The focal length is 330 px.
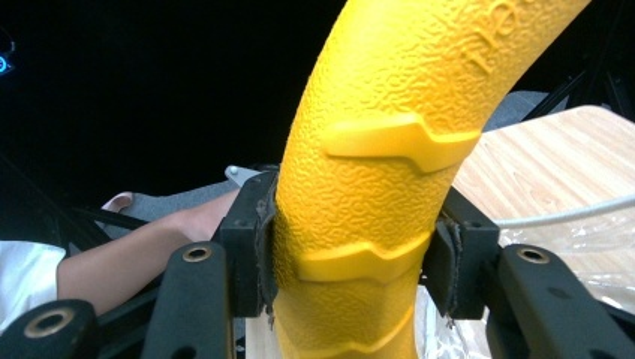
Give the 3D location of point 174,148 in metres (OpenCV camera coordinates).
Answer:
(-0.541, -0.121, 1.239)

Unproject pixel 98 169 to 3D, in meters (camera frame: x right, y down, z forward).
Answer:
(-0.846, -0.041, 1.253)

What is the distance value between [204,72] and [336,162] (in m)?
1.10

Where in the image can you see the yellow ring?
(375, 225)

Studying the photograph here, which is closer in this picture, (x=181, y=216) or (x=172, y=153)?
(x=181, y=216)

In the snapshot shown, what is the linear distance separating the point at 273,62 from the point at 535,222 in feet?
2.95

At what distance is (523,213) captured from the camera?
0.41 meters

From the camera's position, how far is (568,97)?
1322mm

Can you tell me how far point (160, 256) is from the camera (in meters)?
0.38

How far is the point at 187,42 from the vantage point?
3.214 feet

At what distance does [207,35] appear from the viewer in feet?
3.20

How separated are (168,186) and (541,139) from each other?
131.1 centimetres

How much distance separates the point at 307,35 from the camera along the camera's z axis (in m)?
1.02

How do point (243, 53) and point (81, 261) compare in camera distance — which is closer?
point (81, 261)

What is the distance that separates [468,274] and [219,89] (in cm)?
113.0

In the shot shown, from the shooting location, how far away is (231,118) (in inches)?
46.49

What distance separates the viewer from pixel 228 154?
129.2cm

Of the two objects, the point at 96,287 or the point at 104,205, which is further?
the point at 104,205
